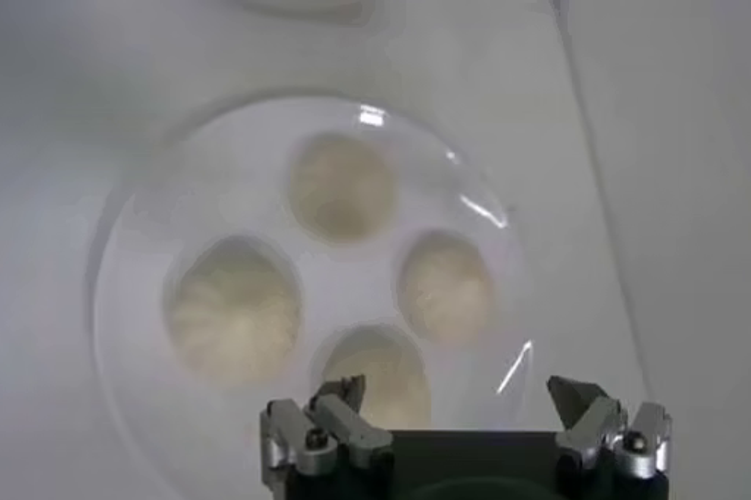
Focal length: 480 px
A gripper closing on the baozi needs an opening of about 3.3 inches.
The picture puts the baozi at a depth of 14.5 inches.
